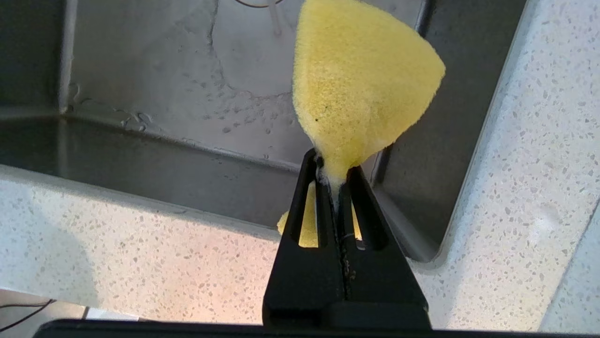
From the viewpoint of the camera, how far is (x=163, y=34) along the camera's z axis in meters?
0.414

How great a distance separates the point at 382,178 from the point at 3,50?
0.493 meters

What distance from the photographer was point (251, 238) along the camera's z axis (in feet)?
0.836

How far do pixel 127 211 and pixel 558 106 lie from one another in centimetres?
36.5

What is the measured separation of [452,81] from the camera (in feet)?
1.007

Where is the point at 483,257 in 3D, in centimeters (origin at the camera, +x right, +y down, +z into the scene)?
(15.9, 7.6, 26.1)

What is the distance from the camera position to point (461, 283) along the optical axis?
26.4cm

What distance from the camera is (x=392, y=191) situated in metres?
0.397

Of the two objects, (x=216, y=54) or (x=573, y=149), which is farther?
(x=216, y=54)

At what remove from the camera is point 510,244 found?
25.9 cm

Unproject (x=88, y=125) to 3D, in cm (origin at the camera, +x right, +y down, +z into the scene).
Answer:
(-30.2, -6.5, 42.0)

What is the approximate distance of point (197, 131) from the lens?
0.435 meters

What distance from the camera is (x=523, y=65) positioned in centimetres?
24.0

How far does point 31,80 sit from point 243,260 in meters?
0.373

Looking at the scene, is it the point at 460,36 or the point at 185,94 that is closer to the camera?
the point at 460,36

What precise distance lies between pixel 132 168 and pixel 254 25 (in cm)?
25.0

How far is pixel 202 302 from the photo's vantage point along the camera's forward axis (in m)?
0.261

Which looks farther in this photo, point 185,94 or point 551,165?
point 185,94

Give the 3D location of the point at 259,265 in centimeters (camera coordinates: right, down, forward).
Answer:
(-3.6, 8.1, 25.9)

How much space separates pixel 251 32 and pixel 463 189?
1.103 feet

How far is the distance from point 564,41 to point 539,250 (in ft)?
0.573
